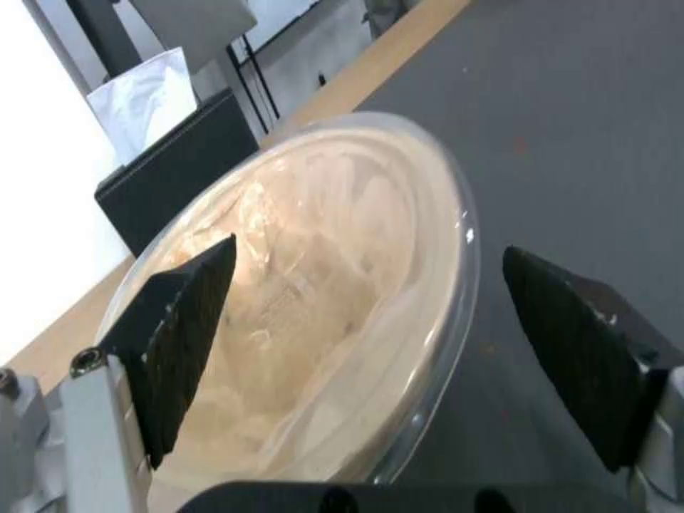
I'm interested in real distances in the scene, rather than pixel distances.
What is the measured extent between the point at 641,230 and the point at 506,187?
73mm

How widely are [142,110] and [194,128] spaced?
0.081 m

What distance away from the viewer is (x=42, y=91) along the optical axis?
49.5 centimetres

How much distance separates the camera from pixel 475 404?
13.7 cm

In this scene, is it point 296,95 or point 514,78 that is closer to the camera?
point 514,78

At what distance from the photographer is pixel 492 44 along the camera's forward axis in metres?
0.376

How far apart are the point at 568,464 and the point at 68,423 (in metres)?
0.136

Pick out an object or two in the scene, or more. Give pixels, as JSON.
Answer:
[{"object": "bowl", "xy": [320, 299]}]

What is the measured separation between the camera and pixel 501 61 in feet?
1.091

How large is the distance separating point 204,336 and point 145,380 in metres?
0.032

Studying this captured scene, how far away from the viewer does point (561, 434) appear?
11.7 centimetres

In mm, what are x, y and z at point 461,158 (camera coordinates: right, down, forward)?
(89, -56, 258)

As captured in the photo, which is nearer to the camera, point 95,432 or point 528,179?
point 95,432

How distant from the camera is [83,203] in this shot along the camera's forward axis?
1.778 feet

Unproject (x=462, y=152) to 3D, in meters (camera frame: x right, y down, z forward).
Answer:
(0.092, -0.061, 0.263)

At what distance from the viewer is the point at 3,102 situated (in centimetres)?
47.8

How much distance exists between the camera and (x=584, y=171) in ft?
0.615

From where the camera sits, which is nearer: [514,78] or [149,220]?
[514,78]
